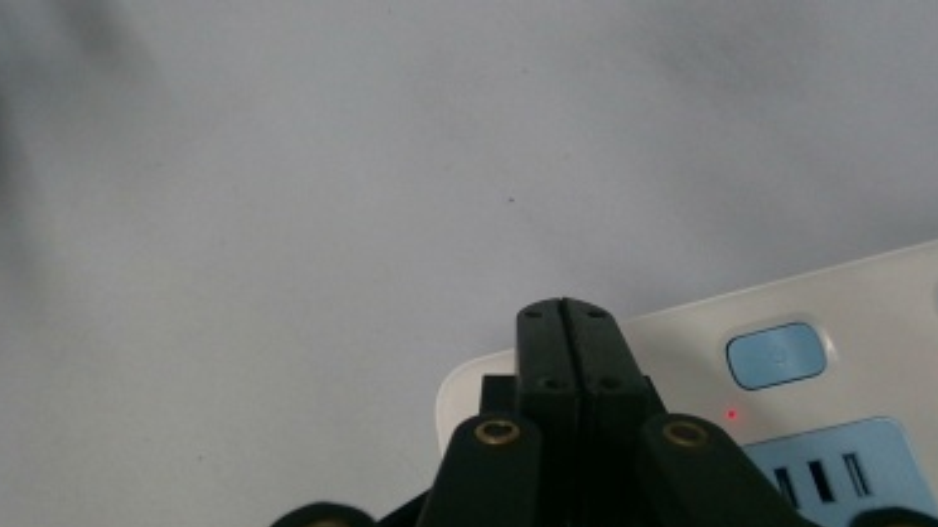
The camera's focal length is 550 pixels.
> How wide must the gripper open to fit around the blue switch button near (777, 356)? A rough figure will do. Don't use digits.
one centimetre
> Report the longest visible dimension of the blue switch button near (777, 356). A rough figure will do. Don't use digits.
two centimetres
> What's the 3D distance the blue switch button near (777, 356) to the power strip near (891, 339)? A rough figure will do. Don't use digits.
two centimetres
